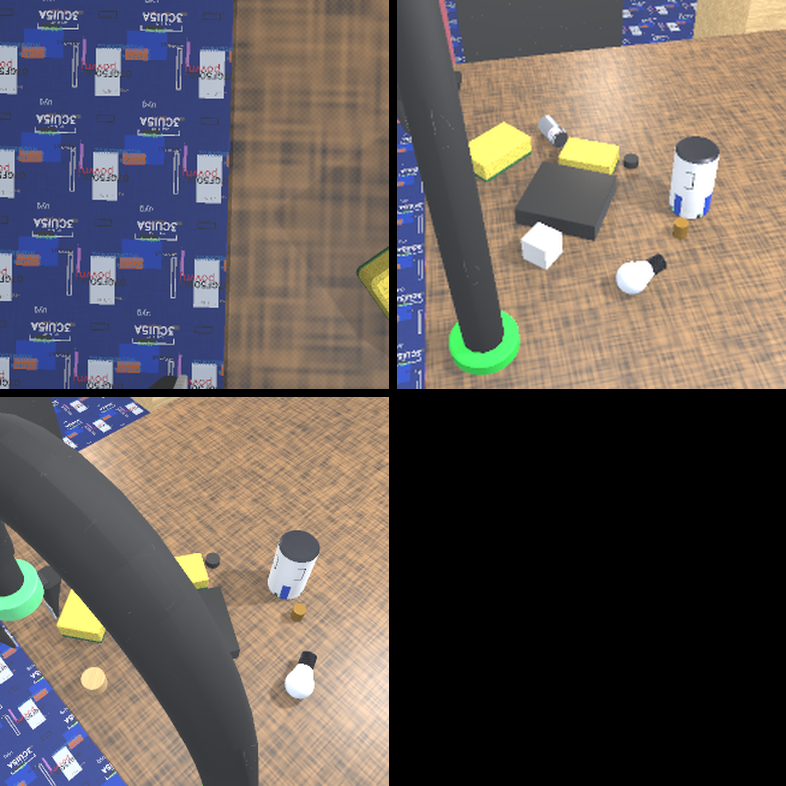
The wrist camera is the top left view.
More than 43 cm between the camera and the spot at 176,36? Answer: yes
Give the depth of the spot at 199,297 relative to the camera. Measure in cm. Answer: 105.4 cm
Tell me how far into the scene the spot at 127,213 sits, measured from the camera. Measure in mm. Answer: 1075 mm
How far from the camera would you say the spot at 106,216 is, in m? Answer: 1.080 m
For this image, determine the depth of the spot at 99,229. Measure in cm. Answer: 108.2 cm
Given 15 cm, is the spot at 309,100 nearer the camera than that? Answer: no
